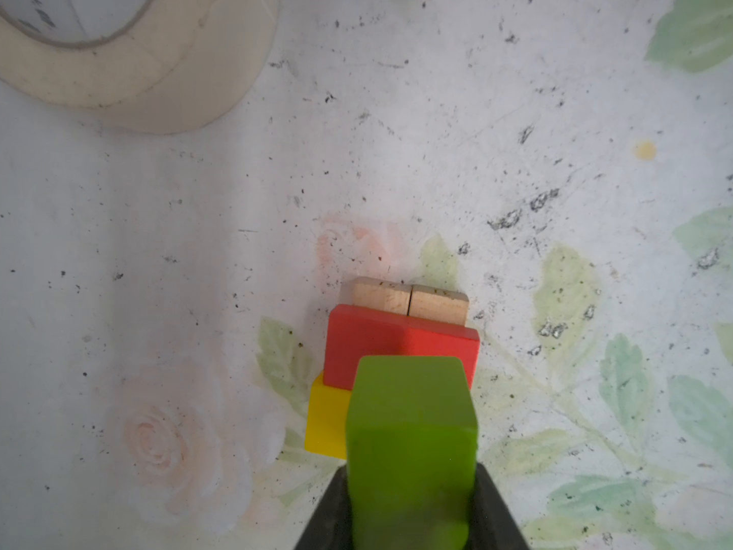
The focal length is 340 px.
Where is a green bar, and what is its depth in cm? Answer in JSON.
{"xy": [411, 447], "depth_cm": 7.5}
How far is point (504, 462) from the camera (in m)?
0.172
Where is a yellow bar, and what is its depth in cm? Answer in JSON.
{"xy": [326, 416], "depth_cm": 14.4}
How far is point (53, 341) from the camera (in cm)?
18.4
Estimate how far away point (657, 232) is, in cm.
14.6
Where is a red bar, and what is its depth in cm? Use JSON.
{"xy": [389, 342], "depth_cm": 13.5}
